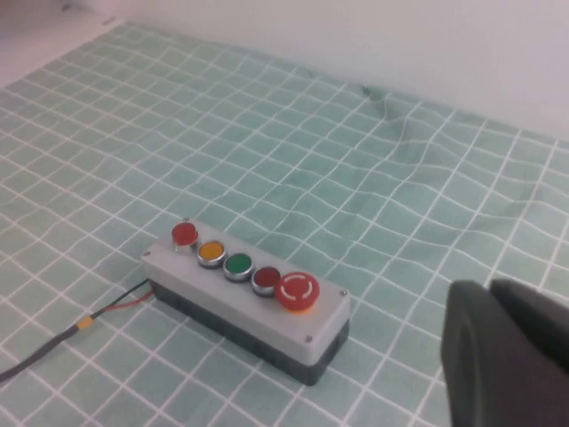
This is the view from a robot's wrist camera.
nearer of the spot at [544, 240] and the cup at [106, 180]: not visible
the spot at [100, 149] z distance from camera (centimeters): 79.2
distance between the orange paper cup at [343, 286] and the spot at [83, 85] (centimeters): not found
